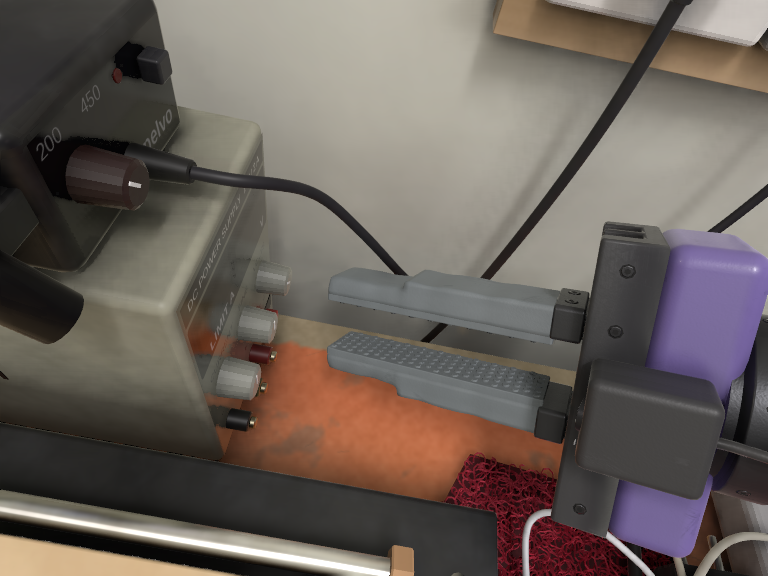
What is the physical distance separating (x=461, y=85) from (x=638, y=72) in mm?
83

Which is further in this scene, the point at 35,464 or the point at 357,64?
the point at 357,64

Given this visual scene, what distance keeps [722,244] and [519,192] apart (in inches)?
5.64

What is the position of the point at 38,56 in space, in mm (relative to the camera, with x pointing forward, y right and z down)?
(123, -87, -58)

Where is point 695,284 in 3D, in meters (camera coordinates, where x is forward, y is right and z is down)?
(0.149, 0.094, -0.001)

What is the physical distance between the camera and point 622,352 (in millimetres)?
163

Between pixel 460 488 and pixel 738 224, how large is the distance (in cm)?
22.1

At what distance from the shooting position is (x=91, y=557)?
142 millimetres

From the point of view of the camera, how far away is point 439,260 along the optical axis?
0.344 metres

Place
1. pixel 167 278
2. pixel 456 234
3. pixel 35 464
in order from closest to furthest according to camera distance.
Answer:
1. pixel 167 278
2. pixel 35 464
3. pixel 456 234

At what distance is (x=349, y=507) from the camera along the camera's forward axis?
18.7cm

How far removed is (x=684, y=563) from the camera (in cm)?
24.1

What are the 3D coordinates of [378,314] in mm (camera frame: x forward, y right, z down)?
(406, -5, 22)

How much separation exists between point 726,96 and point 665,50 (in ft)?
0.178

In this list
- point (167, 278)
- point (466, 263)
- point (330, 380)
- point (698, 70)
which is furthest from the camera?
point (466, 263)

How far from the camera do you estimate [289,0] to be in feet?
0.726

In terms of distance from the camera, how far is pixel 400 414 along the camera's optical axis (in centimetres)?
28.9

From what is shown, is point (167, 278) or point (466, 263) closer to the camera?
point (167, 278)

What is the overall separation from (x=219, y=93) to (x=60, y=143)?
0.516ft

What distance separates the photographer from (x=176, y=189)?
6.73 inches

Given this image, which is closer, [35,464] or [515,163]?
[35,464]

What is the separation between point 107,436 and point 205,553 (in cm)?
12.3

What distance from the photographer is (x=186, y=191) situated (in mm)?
171
